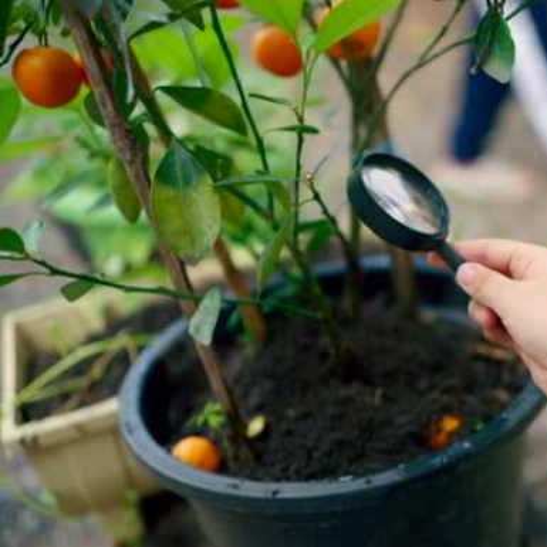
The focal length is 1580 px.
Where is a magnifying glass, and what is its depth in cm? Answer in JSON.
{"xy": [402, 206], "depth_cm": 115.7}
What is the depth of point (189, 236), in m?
1.067
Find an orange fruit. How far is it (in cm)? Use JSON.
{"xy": [46, 76], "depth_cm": 105.5}
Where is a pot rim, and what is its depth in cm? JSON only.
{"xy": [299, 490], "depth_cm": 115.4}
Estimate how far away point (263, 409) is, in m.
1.298
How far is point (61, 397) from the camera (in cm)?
154.0
